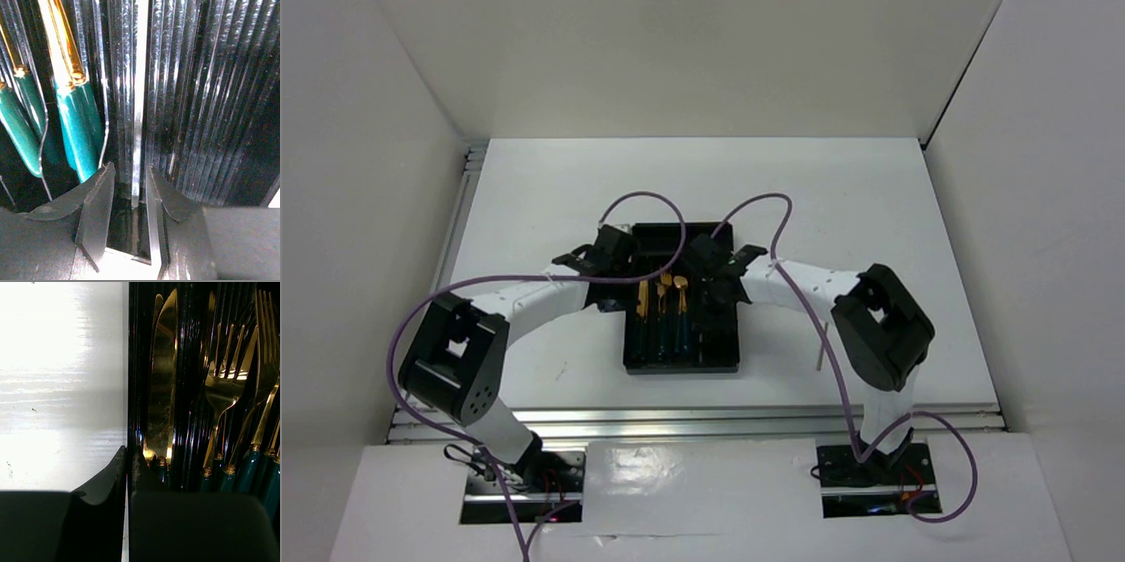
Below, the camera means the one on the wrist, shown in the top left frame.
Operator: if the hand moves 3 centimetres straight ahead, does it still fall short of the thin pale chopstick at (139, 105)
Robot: nope
